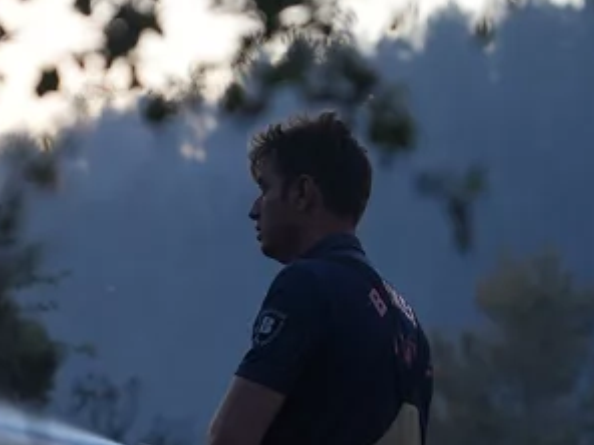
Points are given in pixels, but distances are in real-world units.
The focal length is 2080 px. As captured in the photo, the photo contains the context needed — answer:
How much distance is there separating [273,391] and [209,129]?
0.93 m

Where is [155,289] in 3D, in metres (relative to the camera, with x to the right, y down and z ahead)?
(-4.78, 2.27, 70.28)

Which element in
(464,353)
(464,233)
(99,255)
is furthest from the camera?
(99,255)

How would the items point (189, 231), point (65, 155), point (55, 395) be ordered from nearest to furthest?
point (65, 155) → point (55, 395) → point (189, 231)

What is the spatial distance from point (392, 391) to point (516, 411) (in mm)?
39070

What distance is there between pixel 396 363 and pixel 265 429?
36cm

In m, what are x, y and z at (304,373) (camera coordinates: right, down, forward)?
(0.01, 0.31, 4.22)

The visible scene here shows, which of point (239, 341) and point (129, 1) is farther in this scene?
point (239, 341)

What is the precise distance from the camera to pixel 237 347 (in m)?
72.2

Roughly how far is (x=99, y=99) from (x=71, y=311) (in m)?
9.70

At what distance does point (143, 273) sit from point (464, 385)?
88.6 ft

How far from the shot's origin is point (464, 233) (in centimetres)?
415

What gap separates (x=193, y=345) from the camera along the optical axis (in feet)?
236

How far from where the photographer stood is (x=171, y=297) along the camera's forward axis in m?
72.8

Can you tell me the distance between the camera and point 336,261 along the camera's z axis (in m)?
4.33

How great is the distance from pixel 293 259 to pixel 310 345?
0.33 m

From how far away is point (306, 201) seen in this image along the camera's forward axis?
443 cm

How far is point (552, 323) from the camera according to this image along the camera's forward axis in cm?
4300

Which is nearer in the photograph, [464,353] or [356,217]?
[356,217]

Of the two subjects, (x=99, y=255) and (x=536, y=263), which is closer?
(x=536, y=263)

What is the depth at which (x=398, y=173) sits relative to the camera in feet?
14.9

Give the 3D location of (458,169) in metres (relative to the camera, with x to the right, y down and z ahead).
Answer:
(0.33, -0.11, 4.34)

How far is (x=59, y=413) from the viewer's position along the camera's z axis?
13.8 metres
